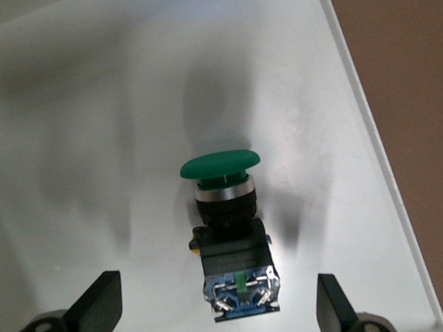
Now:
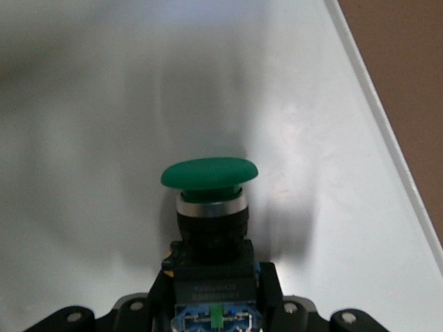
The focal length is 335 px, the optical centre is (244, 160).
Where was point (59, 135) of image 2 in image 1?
[93, 123]
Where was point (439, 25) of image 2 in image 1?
[429, 47]
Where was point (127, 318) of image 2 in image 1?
on the gripper
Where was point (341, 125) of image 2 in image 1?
[336, 129]
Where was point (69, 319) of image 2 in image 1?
on the gripper
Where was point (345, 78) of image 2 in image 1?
[341, 89]
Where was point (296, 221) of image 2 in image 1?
[293, 209]
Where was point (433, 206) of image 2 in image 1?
[415, 208]
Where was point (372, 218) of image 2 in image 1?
[359, 211]
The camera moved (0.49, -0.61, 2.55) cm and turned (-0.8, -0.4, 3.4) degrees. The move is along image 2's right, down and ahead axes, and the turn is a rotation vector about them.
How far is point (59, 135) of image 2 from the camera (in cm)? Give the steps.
In image 1: (93, 123)
Lens distortion: small
Without the rotation = (93, 123) rotated by (0.8, 0.4, -3.4) degrees = (94, 127)
Shift in x = 94 - 59 = 35 px
Pixels from centre = 94 - 244 = -150 px
Depth = (focal length * move right - pixels from centre * move ahead) / shift = (335 * 0.49 - (-150) * 2.55) / 35 = (164.15 - (-382.5)) / 35 = 546.65 / 35 = 15.6 cm
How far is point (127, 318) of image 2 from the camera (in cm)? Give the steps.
In image 1: it moves with the camera, so can't triangulate
Depth by eye ~ 11.1 cm
